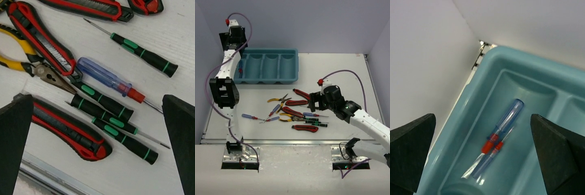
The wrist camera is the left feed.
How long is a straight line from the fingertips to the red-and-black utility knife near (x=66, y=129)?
approximately 16.7 centimetres
